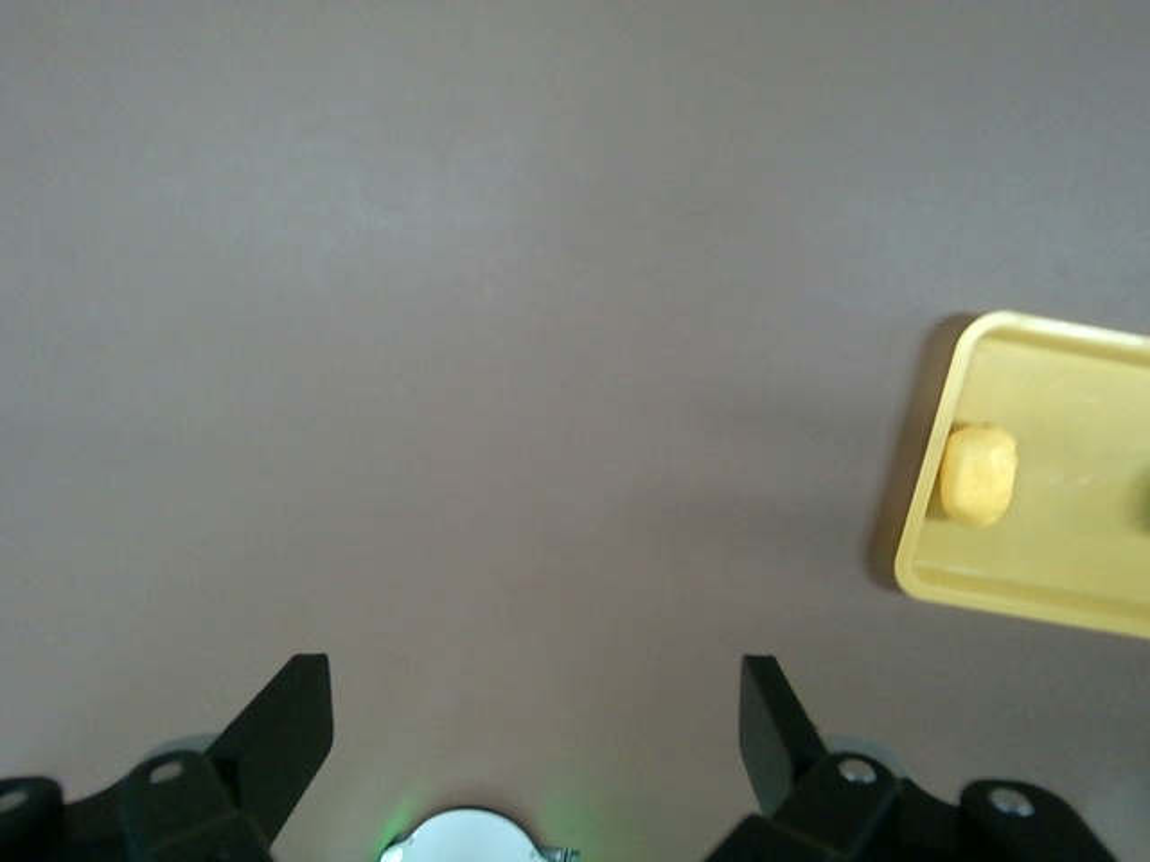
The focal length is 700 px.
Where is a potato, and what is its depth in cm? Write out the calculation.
Location: (980, 473)
Endpoints: (964, 522), (989, 427)
Size in the image = √((989 − 964)² + (522 − 427)²) = 98 px
Actual size ≈ 8.2 cm
Depth = focal length × actual size / size in the image = 700 × 8.2 / 98 = 58.6 cm
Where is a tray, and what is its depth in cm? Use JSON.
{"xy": [1062, 537], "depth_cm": 62.2}
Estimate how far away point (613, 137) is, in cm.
57.5
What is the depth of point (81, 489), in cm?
64.9
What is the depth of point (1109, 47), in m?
0.541
